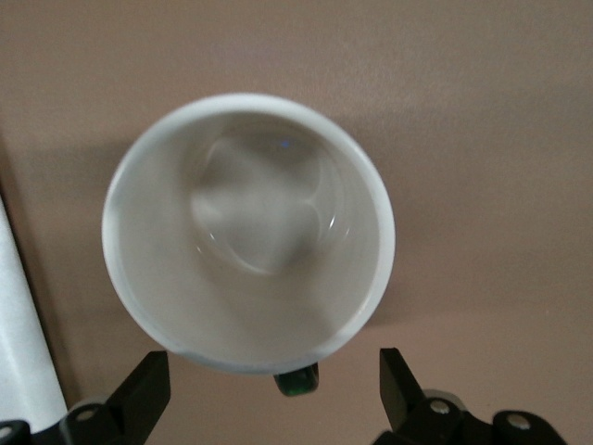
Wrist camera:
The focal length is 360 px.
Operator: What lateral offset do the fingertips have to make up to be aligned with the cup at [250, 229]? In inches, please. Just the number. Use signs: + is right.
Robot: -0.6
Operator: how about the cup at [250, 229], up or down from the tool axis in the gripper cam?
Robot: up
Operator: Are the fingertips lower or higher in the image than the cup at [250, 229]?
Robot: lower
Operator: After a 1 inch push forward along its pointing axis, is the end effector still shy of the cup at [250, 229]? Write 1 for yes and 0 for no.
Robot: 1
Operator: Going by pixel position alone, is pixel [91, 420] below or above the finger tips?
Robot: below
